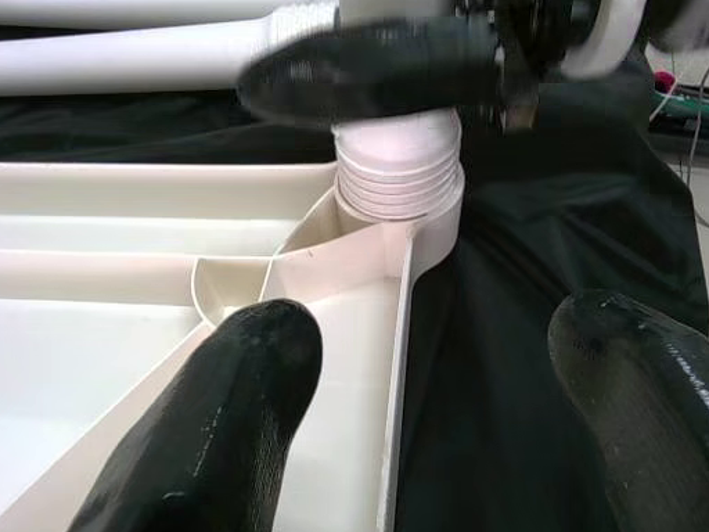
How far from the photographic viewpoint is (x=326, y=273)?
0.746ft

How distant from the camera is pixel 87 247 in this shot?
271mm

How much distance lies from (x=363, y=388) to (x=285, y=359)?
129 millimetres

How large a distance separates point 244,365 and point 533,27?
112 mm

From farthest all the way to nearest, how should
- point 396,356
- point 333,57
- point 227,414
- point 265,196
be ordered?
point 265,196 > point 396,356 > point 333,57 > point 227,414

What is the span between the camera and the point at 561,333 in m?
0.097

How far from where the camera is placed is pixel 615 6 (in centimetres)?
12.8

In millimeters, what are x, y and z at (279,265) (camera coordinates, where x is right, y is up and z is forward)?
(-29, 0, 221)

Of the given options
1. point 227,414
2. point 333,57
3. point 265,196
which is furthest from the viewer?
point 265,196

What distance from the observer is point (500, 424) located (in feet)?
0.659

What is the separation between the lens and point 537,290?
0.236 m

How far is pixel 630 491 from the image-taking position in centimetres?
7.2

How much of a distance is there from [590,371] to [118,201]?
246 millimetres

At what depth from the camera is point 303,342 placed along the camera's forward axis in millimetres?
90

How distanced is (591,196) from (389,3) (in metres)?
0.159

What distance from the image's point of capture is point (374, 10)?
150mm

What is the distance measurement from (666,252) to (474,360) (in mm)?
108

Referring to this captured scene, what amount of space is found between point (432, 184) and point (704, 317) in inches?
5.35

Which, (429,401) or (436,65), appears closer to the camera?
(436,65)

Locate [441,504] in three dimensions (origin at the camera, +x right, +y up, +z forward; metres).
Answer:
(0.029, -0.081, 0.186)

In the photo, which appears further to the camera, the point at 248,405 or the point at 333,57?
the point at 333,57

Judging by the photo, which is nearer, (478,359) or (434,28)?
(434,28)

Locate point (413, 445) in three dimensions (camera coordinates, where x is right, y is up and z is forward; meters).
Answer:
(0.021, -0.065, 0.201)
